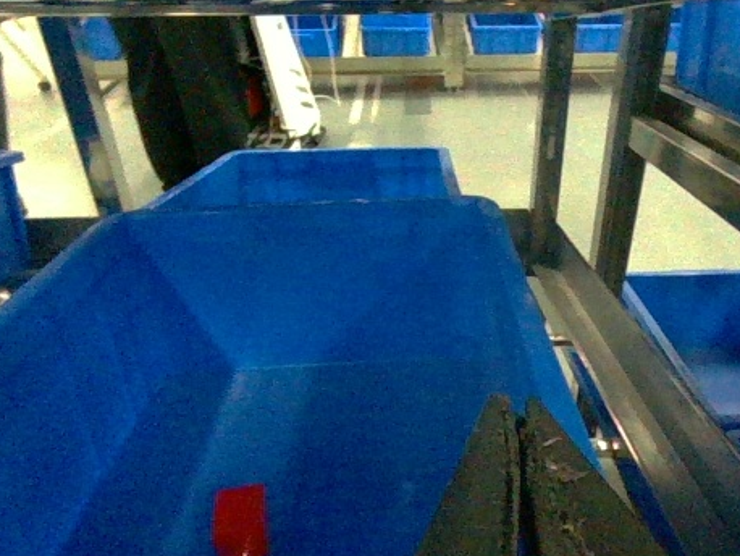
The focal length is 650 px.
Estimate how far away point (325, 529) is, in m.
0.45
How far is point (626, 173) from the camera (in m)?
0.96
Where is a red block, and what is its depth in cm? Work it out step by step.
Position in the image: (239, 530)
Opposite edges: (212, 536), (266, 532)
Span in the image = √((266 − 212)² + (536 − 532)²) = 54 px
True span ≈ 3.3 cm
Depth = focal length × true span / span in the image = 650 × 3.3 / 54 = 39.7 cm
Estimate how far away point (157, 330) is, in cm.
58.4
